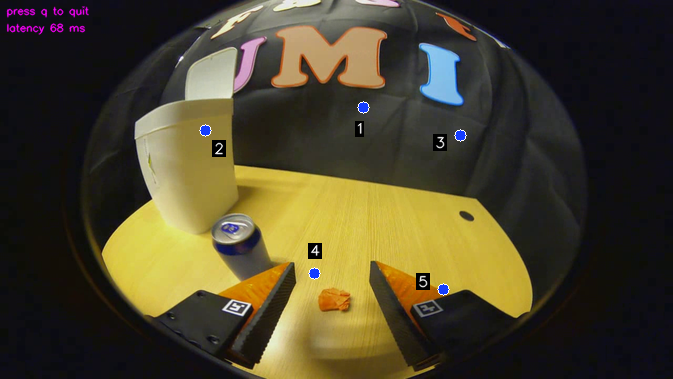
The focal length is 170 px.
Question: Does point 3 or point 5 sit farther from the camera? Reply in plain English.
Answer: point 3

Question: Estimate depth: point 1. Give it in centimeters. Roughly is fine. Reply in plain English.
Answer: Point 1 sits about 44 cm away.

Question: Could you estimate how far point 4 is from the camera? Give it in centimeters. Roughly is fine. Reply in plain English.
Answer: Roughly 23 cm.

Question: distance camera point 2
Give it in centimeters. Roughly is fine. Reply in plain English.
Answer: Approximately 22 cm.

